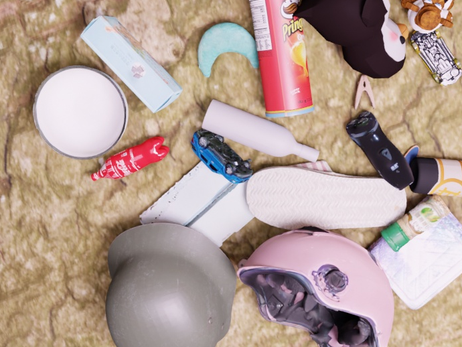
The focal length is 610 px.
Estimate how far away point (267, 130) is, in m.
0.99
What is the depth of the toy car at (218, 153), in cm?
101.1
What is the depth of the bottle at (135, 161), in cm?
104.6
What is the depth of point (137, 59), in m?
0.98
